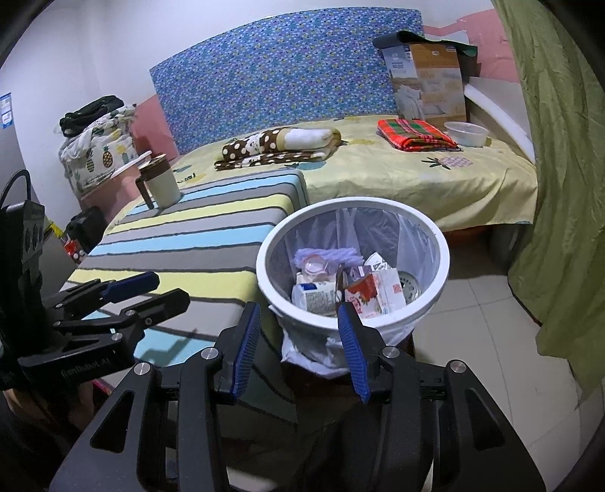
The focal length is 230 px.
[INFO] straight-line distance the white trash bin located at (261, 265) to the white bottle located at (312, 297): 73 mm
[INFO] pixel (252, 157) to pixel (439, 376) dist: 956 mm
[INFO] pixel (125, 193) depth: 1074 mm
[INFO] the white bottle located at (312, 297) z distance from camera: 278 mm
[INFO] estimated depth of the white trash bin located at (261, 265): 283 mm
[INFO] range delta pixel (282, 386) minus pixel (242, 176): -225 mm
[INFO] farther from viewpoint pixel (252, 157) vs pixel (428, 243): pixel (252, 157)
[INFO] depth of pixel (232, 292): 265 mm
